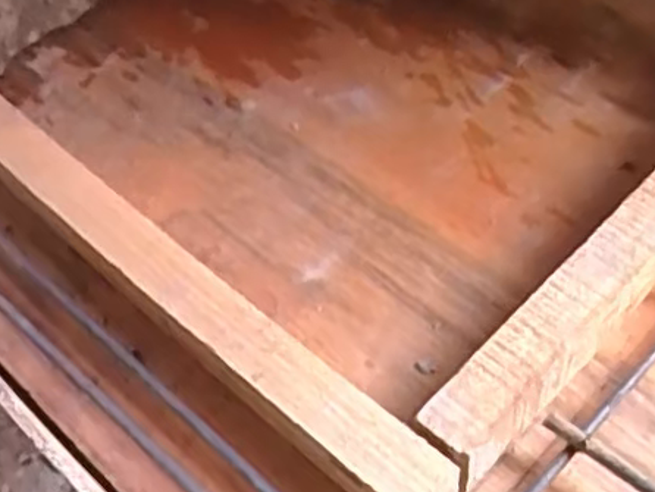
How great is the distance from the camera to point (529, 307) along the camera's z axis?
1.481ft

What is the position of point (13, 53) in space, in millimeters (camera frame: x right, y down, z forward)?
(-246, -151, 693)

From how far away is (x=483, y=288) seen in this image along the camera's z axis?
52.4 cm

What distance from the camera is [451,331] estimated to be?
1.673ft

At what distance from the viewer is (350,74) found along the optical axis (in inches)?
26.11

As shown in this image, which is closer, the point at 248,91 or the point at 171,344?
the point at 171,344

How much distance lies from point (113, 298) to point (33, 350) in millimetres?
58

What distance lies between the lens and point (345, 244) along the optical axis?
561 millimetres

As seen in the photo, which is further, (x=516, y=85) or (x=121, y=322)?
(x=516, y=85)

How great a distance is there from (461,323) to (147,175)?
0.249 metres

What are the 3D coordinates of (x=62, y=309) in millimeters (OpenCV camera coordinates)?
(-161, 38, 537)

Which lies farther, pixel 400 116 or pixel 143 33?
pixel 143 33

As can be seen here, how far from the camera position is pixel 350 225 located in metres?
0.572

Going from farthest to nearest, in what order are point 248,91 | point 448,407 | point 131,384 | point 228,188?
1. point 248,91
2. point 228,188
3. point 131,384
4. point 448,407

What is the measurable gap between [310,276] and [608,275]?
0.608ft

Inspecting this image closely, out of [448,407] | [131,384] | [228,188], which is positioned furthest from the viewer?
[228,188]

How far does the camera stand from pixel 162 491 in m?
0.477

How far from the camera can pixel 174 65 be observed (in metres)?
0.684

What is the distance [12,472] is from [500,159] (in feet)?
3.971

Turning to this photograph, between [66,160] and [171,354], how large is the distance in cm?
14.4

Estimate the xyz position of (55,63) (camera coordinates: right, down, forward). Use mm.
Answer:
(-217, -145, 704)

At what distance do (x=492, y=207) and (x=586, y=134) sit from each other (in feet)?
0.320

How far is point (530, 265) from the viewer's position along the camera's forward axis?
53.0 cm
